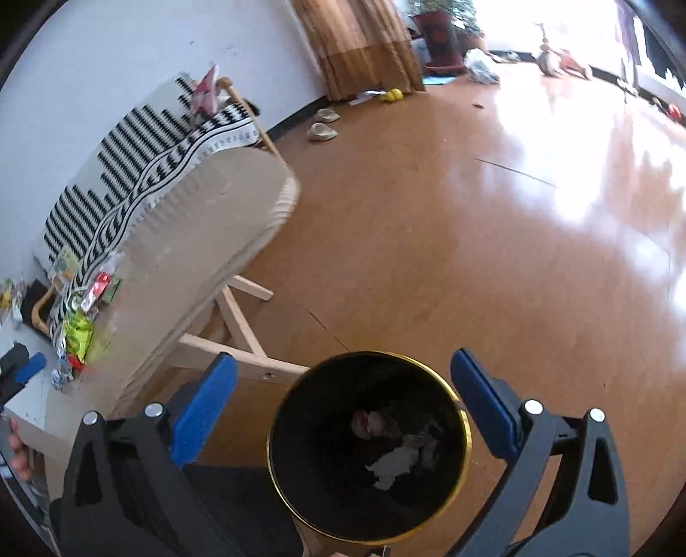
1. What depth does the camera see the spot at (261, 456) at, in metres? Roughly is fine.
~0.54 m.
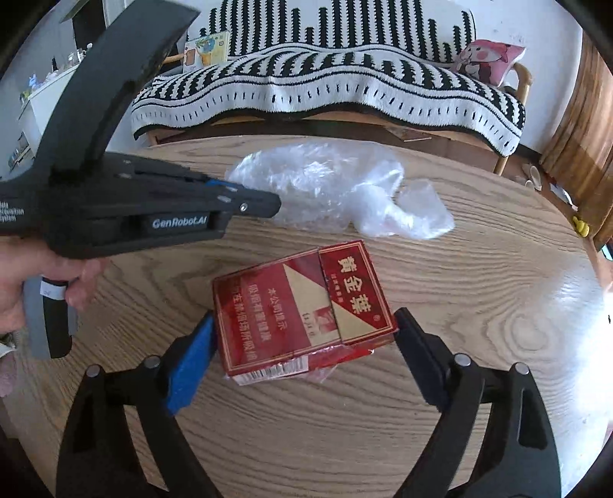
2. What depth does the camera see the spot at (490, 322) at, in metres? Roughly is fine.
~0.12 m.
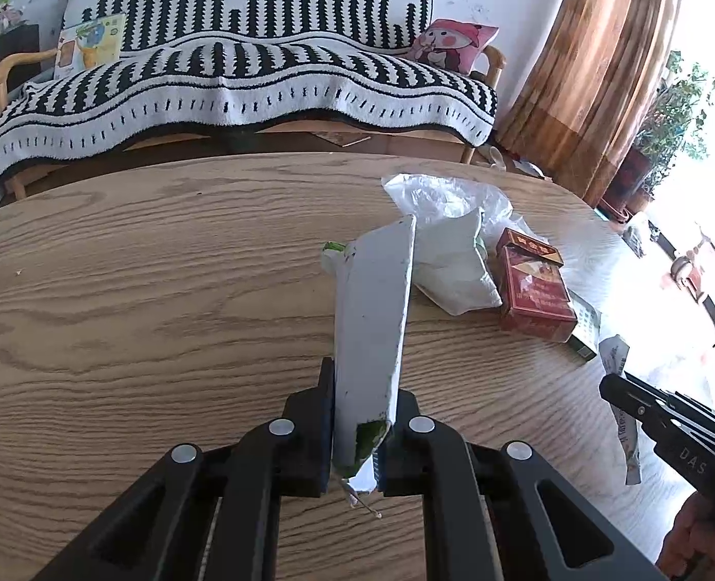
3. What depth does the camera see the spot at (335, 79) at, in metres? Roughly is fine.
~0.68 m.
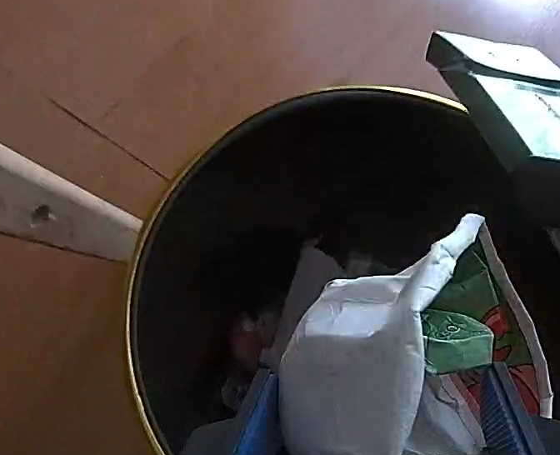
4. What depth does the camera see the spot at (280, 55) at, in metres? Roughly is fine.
~0.59 m.
